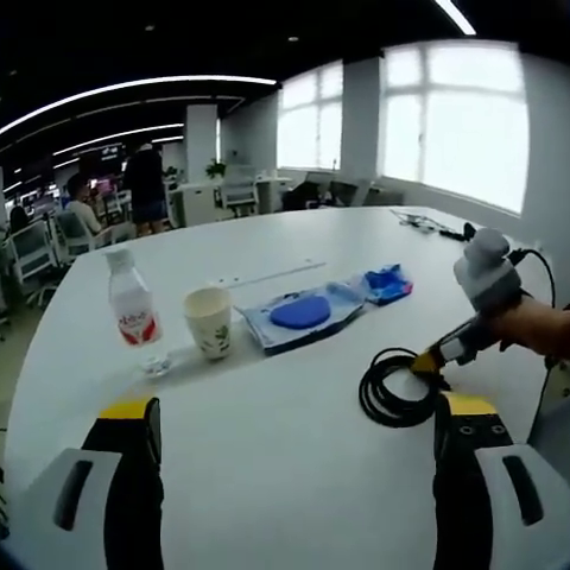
Question: What would a ruler say the cup is, lengthwise?
Answer: 9.9 centimeters.

